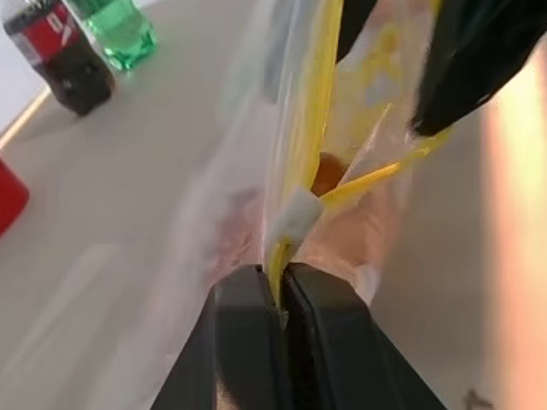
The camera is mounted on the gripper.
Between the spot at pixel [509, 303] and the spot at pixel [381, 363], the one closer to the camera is the spot at pixel [381, 363].
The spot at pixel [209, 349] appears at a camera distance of 0.071 m.
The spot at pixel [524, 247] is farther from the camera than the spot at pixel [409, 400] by 0.122 m.
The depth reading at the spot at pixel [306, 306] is 0.079 m.
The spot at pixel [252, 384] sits 0.066 m from the camera.
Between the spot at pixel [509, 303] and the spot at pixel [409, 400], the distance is 0.120 m.
